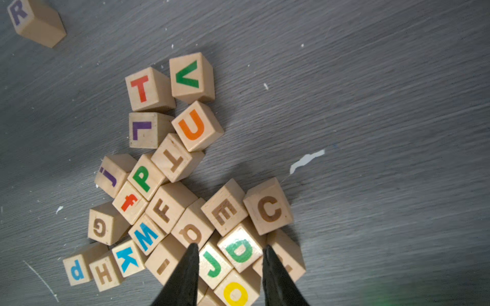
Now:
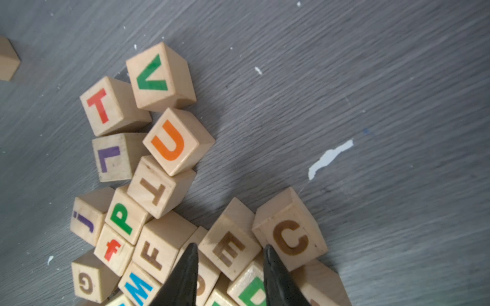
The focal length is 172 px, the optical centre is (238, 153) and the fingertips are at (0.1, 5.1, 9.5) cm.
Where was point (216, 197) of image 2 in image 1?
[218, 176]
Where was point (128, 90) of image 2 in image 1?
[164, 81]
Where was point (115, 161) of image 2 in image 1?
[146, 132]
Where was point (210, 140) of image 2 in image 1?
[221, 131]
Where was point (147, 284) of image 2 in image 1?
[154, 233]
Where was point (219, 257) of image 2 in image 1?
[216, 217]
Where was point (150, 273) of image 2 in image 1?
[158, 224]
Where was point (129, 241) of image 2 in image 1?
[145, 197]
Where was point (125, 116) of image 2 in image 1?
[160, 100]
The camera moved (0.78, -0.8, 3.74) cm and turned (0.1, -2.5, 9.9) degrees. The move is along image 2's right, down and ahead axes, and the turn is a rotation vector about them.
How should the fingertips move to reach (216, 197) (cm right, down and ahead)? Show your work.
In image 1: (218, 176)
Lens distortion: small
With the camera's turn undone = (218, 176) rotated by (-0.1, 2.5, -9.9) degrees = (230, 179)
Disparity in y = 179 - 197 = -18 px
Pixels from centre = 179 - 153 = 26 px
Depth = (focal length × move down - pixels from centre × move ahead) / disparity = (172 × (-0.8) - 26 × 3.74) / (-18) = (-137.6 - 97.24) / (-18) = -234.84 / (-18) = 13.0 cm
Right of the camera ≈ -1.7 cm
Down from the camera ≈ 3.1 cm
Offset = (right, down, depth) - fingertips = (-1.7, 3.1, 13.0) - (0.1, 5.1, 9.5) = (-1.8, -2.0, 3.5) cm
Between the fingers? no
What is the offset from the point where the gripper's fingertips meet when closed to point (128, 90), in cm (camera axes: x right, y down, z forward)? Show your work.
In image 1: (164, 81)
Lens distortion: small
With the camera's turn undone = (164, 81) rotated by (-0.1, 2.5, -9.9) degrees = (162, 96)
Disparity in x = 162 - 128 = 34 px
Pixels from centre = 162 - 238 = -76 px
Depth = (focal length × move right - pixels from centre × move ahead) / disparity = (172 × 0.78 - (-76) × 3.74) / 34 = (134.16 - (-284.24)) / 34 = 418.4 / 34 = 12.3 cm
Right of the camera ≈ -7.9 cm
Down from the camera ≈ -4.2 cm
Offset = (right, down, depth) - fingertips = (-7.9, -4.2, 12.3) - (0.1, 5.1, 9.5) = (-8.0, -9.3, 2.8) cm
Between the fingers? no
